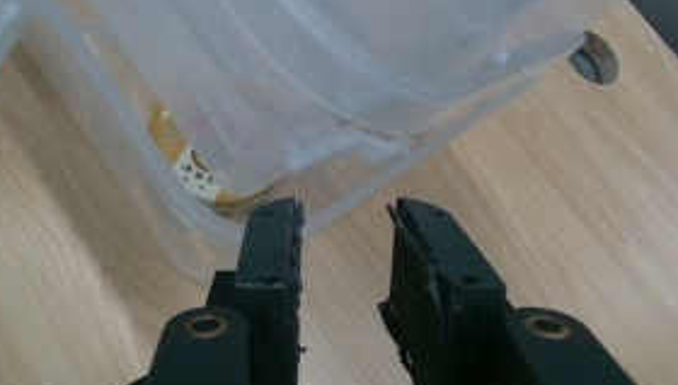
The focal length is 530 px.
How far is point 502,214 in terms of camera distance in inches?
13.09

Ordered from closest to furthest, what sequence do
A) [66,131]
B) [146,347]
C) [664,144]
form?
[146,347], [66,131], [664,144]

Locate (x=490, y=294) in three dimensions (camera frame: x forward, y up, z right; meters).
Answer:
(0.076, -0.015, 0.021)

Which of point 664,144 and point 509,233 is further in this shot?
point 664,144

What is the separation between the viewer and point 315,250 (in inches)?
11.01

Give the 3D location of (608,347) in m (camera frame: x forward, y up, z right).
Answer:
(0.323, -0.093, 0.161)

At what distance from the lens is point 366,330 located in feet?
0.895

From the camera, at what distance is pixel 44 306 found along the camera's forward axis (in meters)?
0.223

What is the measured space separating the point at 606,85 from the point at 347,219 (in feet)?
0.814

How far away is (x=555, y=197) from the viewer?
35.3 centimetres

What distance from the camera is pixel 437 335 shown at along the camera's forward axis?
0.079 m

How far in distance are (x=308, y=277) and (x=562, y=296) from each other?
16.1 cm

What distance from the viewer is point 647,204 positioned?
0.380m

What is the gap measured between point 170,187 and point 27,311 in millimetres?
111

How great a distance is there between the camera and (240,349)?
0.067 m

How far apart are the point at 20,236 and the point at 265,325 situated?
204 mm

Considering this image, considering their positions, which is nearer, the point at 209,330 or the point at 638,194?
the point at 209,330

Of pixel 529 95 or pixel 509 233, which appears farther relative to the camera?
pixel 529 95

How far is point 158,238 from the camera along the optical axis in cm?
25.2

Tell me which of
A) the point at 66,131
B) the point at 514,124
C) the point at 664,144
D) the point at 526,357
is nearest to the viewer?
the point at 526,357

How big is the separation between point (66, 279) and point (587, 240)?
30.7cm

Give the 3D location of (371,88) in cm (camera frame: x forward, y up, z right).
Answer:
(17.7, 3.4, 1.1)

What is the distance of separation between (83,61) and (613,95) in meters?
0.378
